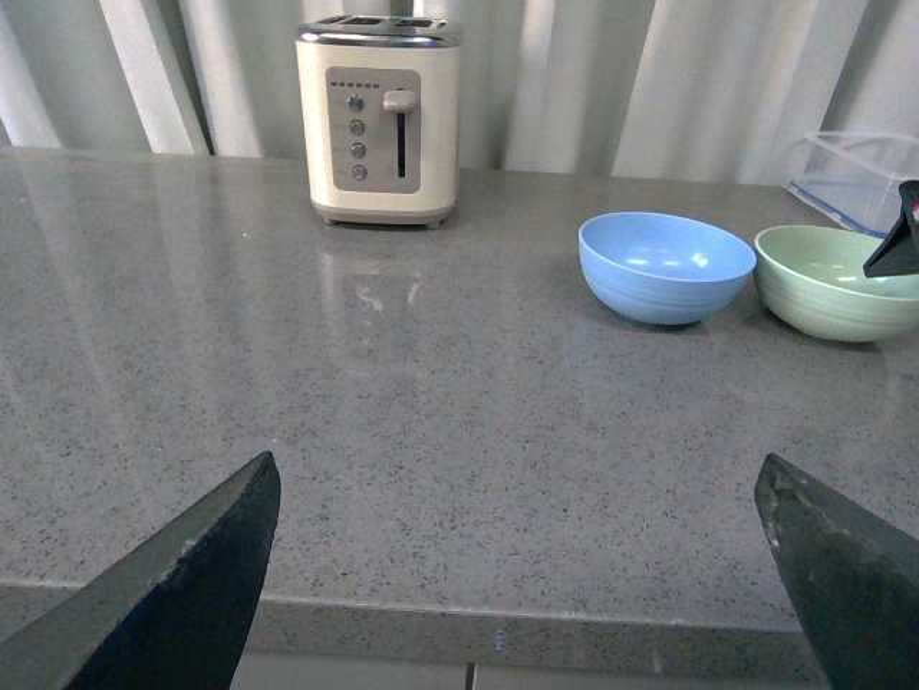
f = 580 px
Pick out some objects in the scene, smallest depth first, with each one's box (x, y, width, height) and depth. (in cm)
1. light green bowl: [754, 226, 165, 116], 41.3 cm
2. blue bowl: [579, 211, 178, 114], 48.9 cm
3. cream toaster: [296, 16, 166, 211], 50.6 cm
4. clear plastic container: [787, 131, 132, 106], 66.6 cm

